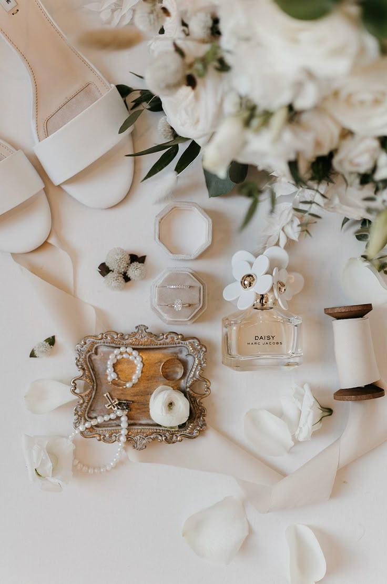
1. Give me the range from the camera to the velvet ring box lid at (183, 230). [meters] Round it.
0.74m.
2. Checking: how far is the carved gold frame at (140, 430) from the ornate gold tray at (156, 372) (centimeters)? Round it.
6cm.
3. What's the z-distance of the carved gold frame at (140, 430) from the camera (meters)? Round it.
0.73m.
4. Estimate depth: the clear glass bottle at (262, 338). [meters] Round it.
0.72m.
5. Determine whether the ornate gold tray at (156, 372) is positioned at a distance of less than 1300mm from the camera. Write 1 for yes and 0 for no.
1
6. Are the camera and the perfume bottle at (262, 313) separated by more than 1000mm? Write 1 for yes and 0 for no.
0
